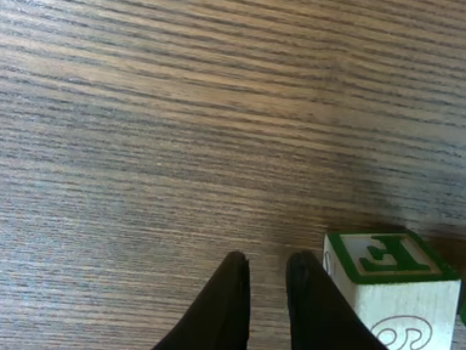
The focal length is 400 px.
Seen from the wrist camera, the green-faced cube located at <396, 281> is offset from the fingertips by 0.03 meters right.
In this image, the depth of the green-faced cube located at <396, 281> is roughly 0.10 meters.
